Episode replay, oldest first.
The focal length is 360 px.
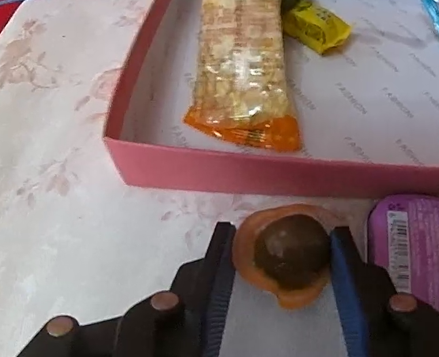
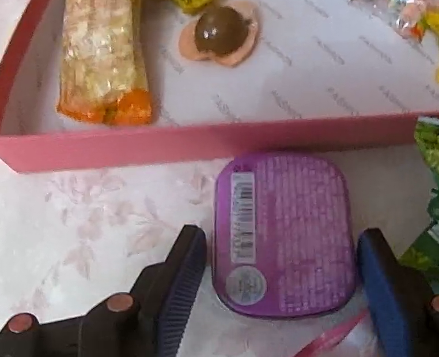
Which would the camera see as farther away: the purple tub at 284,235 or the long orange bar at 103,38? long orange bar
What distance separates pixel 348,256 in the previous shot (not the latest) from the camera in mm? 96
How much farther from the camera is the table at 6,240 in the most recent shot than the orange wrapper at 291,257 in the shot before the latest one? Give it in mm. 27
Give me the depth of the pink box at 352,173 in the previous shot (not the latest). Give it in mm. 118
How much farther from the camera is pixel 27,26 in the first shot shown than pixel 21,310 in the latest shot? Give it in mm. 90
